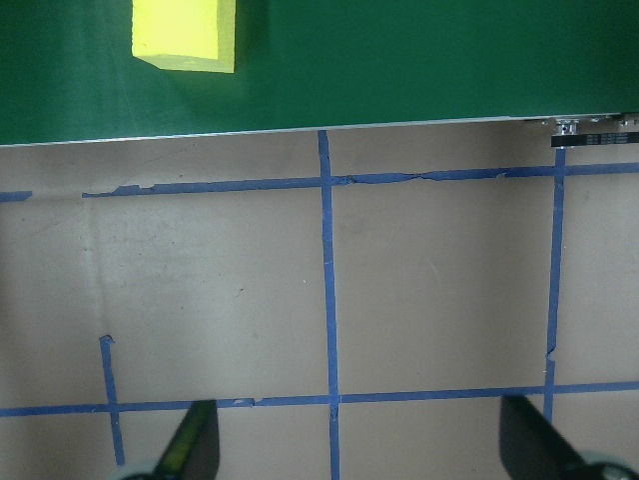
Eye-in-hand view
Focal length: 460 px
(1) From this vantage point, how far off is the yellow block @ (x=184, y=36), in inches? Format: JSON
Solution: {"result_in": 13.3}
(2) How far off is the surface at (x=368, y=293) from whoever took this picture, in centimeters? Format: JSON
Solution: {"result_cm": 49.5}
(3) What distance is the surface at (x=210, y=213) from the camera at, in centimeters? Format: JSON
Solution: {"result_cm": 48.0}
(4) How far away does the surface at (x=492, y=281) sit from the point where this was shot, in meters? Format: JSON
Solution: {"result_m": 0.493}
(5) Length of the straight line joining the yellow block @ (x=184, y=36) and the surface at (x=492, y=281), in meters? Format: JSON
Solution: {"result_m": 0.376}
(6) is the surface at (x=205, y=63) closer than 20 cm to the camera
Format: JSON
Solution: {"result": false}
